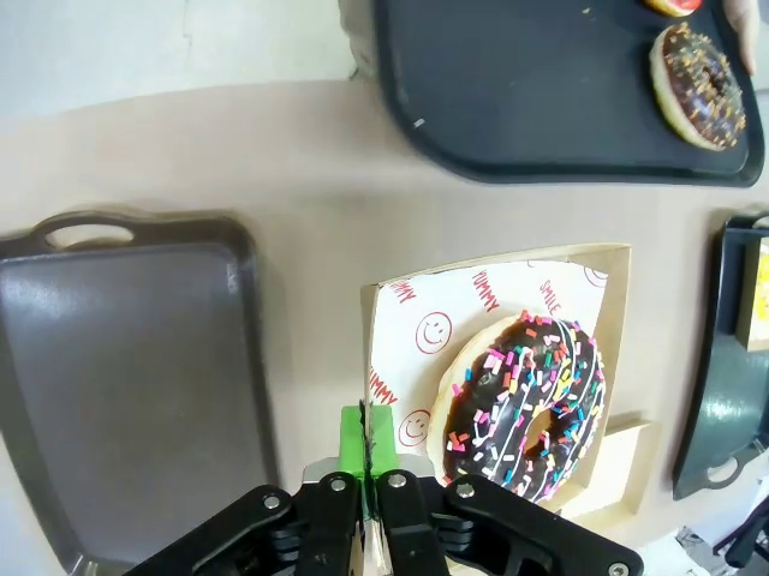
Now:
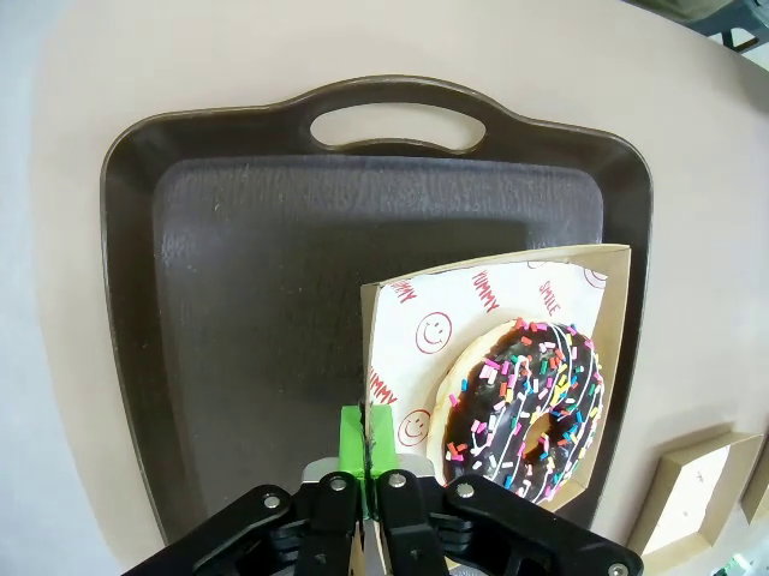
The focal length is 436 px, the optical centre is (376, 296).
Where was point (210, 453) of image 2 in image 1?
[30, 432]
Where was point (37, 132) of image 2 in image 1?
out of view
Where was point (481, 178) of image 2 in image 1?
[140, 258]
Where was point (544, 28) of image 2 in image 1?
[194, 129]
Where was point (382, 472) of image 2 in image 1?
on the gripper
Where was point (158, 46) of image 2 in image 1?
out of view
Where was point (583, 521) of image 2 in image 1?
hidden
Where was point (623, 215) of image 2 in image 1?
[247, 272]
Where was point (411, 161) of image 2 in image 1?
[99, 253]
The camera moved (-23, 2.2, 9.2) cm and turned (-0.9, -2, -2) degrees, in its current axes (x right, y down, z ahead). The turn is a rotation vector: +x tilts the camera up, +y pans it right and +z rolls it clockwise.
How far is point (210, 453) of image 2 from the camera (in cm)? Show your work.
Match in image 1: (30, 432)
Lens distortion: too large to triangulate
Estimated depth ≈ 23.4 cm
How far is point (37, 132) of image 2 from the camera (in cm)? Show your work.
Match in image 1: out of view, so can't triangulate
Estimated depth ≈ 18.5 cm
